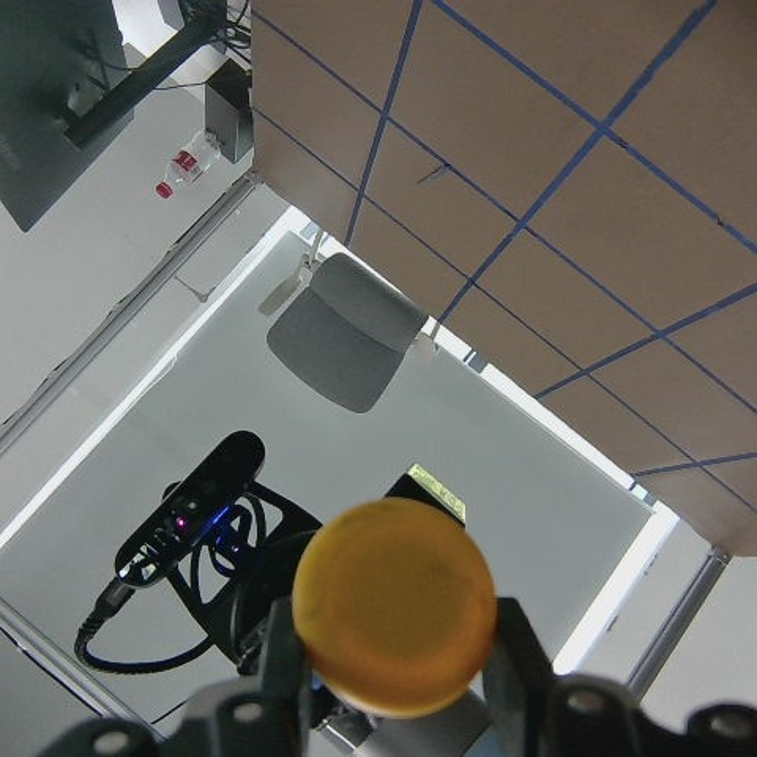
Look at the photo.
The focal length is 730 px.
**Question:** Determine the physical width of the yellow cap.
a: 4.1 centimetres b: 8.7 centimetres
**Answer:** a

